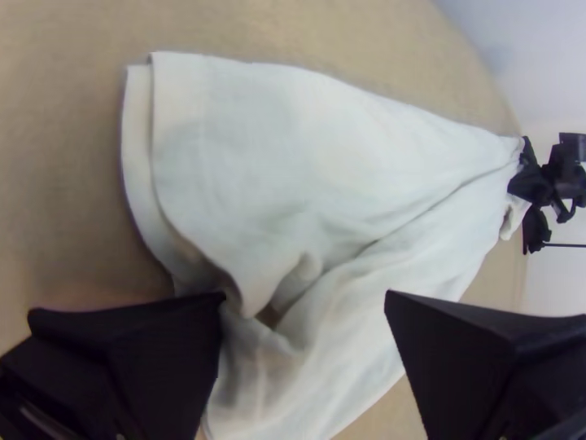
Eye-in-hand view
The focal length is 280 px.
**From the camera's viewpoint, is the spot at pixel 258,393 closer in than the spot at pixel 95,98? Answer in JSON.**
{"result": false}

